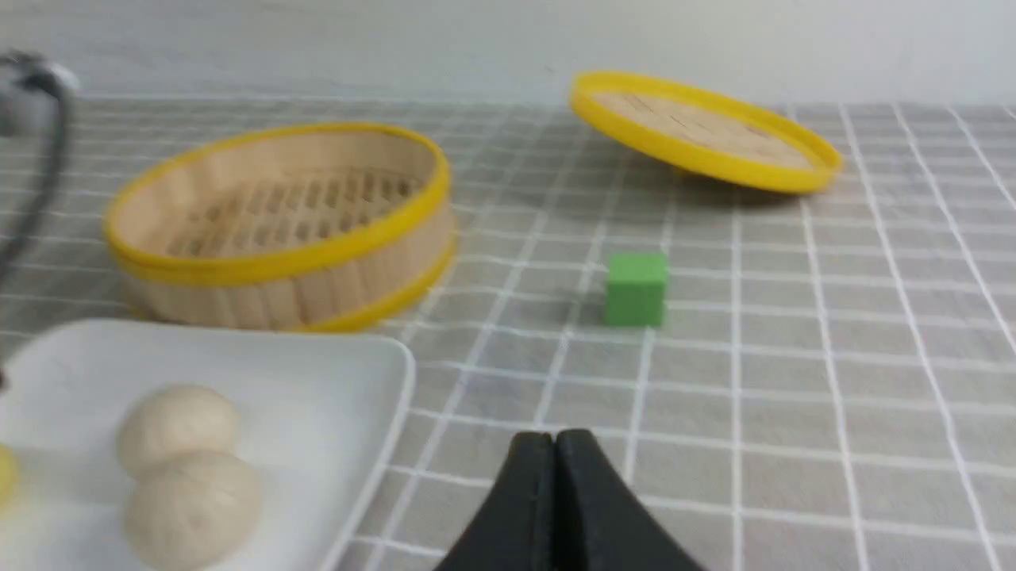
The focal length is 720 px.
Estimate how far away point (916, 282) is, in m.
0.456
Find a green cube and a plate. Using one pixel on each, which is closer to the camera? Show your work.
Green cube: pixel (636, 270), depth ~ 42.7 cm
Plate: pixel (725, 139), depth ~ 60.1 cm
Comparison: 42.7 < 60.1
Closer: green cube
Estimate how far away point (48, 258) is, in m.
0.572
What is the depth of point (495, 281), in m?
0.492
